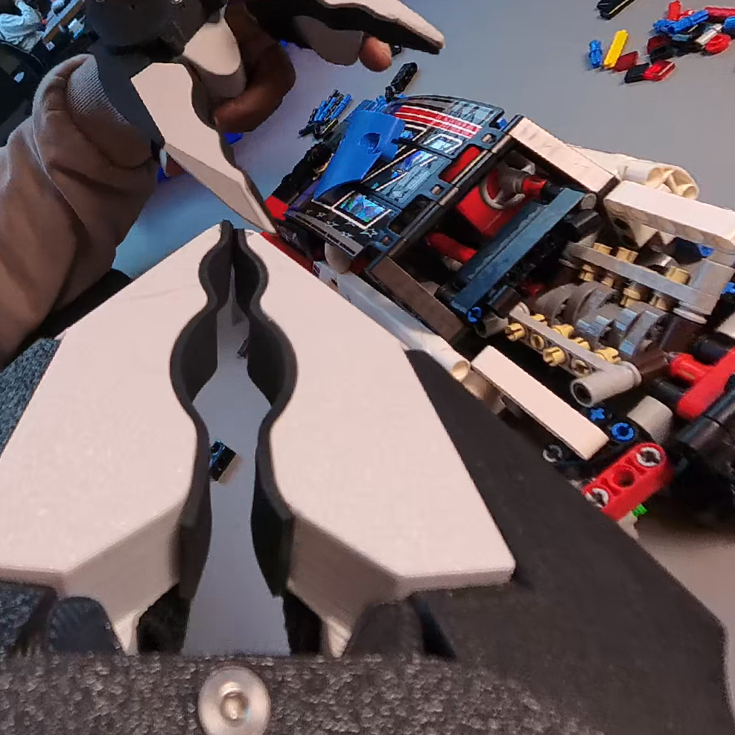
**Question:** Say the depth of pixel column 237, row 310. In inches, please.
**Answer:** about 14.2 in

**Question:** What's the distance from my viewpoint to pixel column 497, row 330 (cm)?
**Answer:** about 20.5 cm

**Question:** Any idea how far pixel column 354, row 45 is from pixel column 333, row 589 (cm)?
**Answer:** about 26.7 cm

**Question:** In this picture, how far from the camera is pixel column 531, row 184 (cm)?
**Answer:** about 20.5 cm

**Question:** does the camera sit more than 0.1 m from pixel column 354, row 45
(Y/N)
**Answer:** Y

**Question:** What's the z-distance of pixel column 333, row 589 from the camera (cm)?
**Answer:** about 7.6 cm

